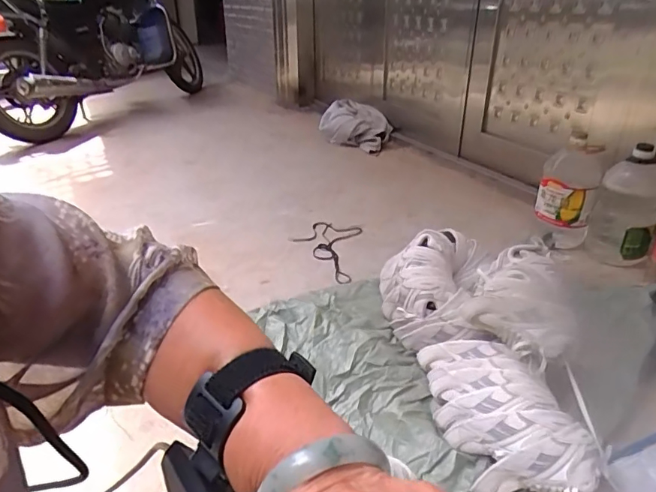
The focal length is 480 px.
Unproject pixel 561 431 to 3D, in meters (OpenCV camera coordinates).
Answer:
(0.373, 0.297, 0.766)

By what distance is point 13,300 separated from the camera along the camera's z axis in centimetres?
23.5

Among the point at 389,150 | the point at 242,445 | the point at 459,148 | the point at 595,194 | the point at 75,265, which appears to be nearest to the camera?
the point at 242,445

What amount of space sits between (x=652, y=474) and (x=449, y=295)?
534mm

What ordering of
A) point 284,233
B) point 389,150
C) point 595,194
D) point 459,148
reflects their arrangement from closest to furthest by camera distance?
point 595,194
point 284,233
point 459,148
point 389,150

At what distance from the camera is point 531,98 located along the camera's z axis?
5.460 feet

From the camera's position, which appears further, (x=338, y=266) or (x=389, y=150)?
(x=389, y=150)

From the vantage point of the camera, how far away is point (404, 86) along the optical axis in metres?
2.742

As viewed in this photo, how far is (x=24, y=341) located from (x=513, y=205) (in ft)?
5.850

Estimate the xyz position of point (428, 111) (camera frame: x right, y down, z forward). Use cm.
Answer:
(50.1, -66.8, 237.3)

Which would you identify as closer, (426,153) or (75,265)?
(75,265)

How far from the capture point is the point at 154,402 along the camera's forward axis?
0.918 feet

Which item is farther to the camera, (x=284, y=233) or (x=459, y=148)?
(x=459, y=148)

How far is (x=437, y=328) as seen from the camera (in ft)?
3.390

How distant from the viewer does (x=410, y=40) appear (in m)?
2.544

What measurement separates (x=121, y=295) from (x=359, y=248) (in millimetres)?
1321

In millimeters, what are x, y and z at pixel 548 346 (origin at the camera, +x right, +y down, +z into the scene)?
(403, 184, 875)

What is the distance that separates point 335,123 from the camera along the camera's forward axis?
2.537 meters

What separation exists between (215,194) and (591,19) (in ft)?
5.164

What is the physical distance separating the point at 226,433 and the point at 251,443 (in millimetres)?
18

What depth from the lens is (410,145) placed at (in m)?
2.279

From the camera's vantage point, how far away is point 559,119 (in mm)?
1693

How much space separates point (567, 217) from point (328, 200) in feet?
2.865
